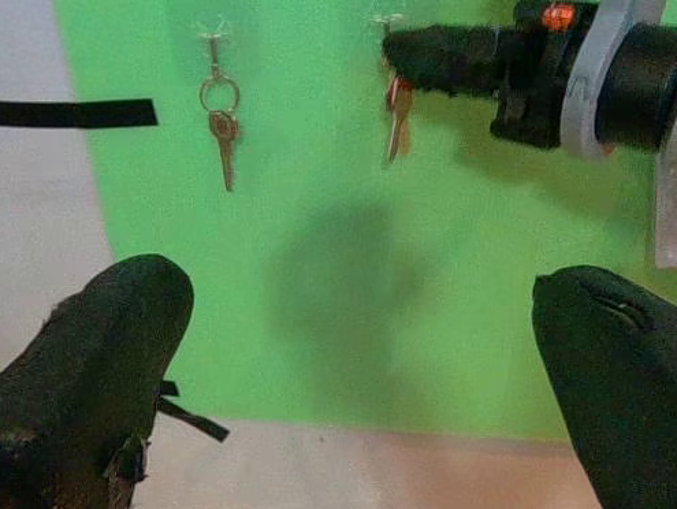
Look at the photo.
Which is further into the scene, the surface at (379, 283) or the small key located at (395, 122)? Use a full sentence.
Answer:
Of the two, the surface at (379, 283) and the small key located at (395, 122), the farther is the surface at (379, 283).
